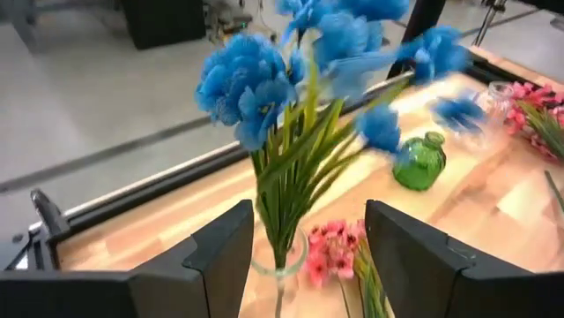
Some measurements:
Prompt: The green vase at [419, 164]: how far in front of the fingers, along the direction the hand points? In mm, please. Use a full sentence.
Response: Projected onto the approach axis, the distance from the fingertips to the green vase at [419, 164] comes to 277 millimetres.

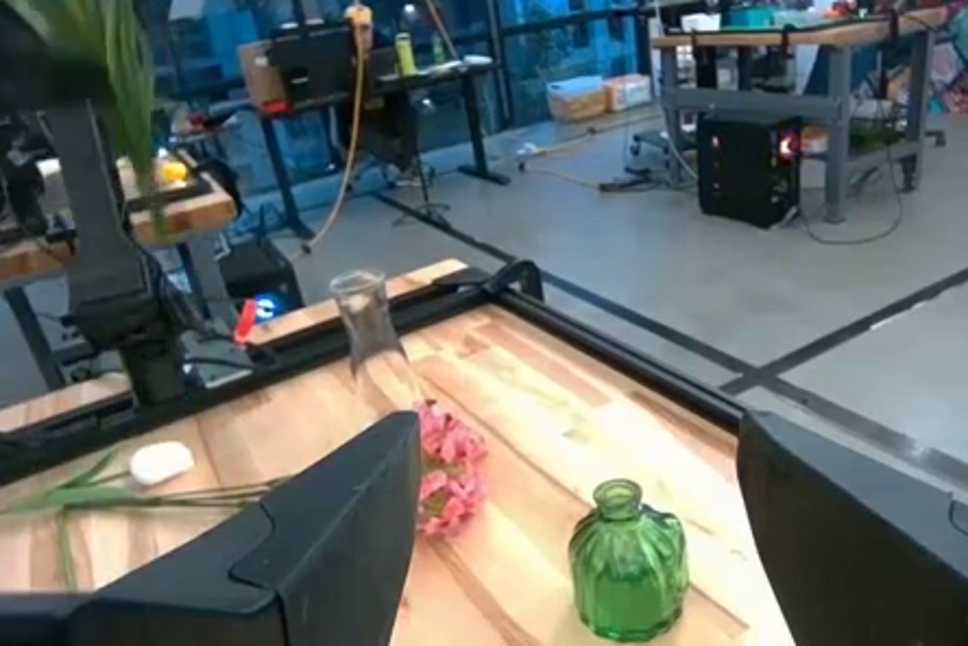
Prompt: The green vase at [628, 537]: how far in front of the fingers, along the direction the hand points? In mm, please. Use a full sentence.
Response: Projected onto the approach axis, the distance from the fingertips to the green vase at [628, 537] comes to 217 millimetres.

